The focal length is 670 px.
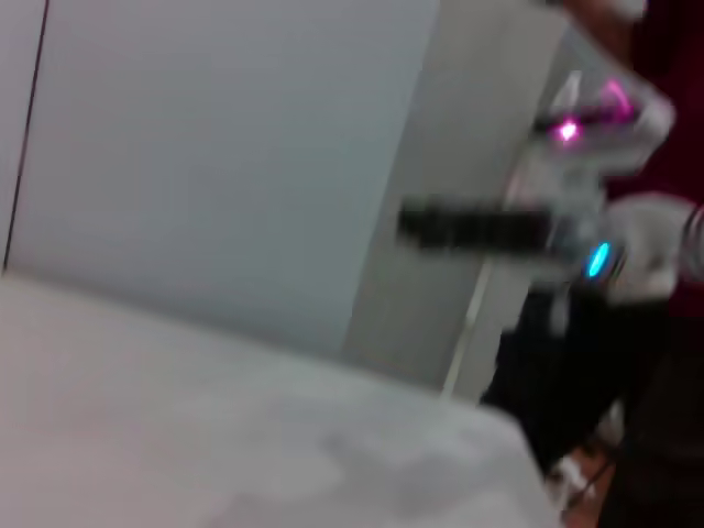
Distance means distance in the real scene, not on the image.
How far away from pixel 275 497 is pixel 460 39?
57.98 inches

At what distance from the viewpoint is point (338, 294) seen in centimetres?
77.7

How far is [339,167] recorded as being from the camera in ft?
2.418

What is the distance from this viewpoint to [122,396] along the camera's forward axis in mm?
527

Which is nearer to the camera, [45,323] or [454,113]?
[45,323]

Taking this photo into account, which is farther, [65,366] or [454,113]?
[454,113]

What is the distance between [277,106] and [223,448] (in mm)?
371

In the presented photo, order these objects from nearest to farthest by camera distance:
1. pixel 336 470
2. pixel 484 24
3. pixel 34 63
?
1. pixel 336 470
2. pixel 34 63
3. pixel 484 24

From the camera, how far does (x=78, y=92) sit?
2.230ft

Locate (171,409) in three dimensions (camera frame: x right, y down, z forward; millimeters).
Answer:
(-136, 112, 529)

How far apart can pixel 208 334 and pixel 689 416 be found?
22.70 inches

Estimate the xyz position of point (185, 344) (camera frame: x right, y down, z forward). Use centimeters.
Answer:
(-15.2, 7.4, 64.3)

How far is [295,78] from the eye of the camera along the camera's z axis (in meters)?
0.705

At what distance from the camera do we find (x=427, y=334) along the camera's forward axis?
5.995 ft

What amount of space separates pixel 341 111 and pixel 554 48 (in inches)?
48.50

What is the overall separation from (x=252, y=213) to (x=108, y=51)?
0.707 ft

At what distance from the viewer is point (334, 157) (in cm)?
73.3

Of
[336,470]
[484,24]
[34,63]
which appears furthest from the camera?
[484,24]

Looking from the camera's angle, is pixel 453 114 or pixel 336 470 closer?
pixel 336 470

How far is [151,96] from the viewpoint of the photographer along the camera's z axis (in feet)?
2.265

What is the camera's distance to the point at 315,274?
765 millimetres

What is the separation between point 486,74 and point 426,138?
8.97 inches

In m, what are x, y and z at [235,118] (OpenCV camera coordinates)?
(-0.114, -0.157, 0.707)
